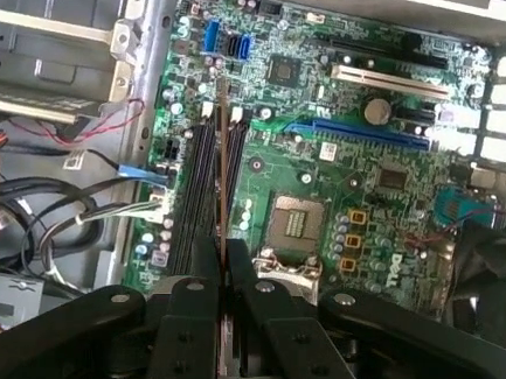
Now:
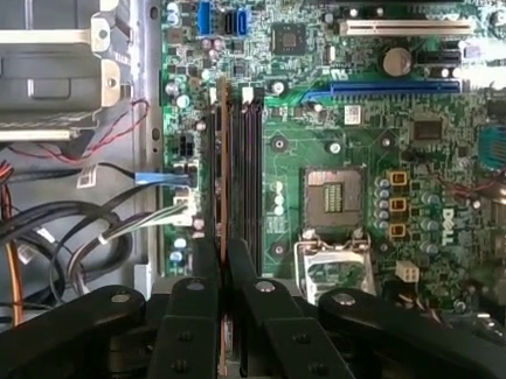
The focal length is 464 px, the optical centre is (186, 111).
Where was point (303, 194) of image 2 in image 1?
[269, 215]
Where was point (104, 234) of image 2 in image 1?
[81, 216]
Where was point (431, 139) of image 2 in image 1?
[394, 188]
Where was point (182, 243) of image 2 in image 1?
[150, 238]
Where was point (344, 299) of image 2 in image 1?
on the gripper
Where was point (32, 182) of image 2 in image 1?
[21, 155]
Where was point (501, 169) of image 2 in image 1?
[450, 226]
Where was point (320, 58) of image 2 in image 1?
[309, 94]
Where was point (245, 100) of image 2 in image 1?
[234, 119]
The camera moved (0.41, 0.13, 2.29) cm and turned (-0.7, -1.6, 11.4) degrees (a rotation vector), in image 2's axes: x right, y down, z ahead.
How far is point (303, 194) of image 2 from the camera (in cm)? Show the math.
Same point in image 1: (269, 215)
Lens distortion: small
Without the rotation = (269, 215) rotated by (0.7, 1.6, -11.4) degrees = (301, 190)
Shift in y = 190 - 194 = -4 px, too small to triangulate
Estimated depth ≈ 32.1 cm
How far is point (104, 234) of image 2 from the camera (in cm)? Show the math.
Same point in image 1: (81, 216)
Lens distortion: small
Without the rotation = (81, 216) rotated by (0.7, 1.6, -11.4) degrees = (117, 227)
Shift in x = 117 - 104 = 13 px
Pixels from centre = 117 - 186 = -69 px
Depth = (focal length · move right - pixels from centre · move ahead) / shift = (464 · 0.41 - (-69) · 2.29) / 13 = (190.24 - (-158.01)) / 13 = 348.25 / 13 = 26.8 cm
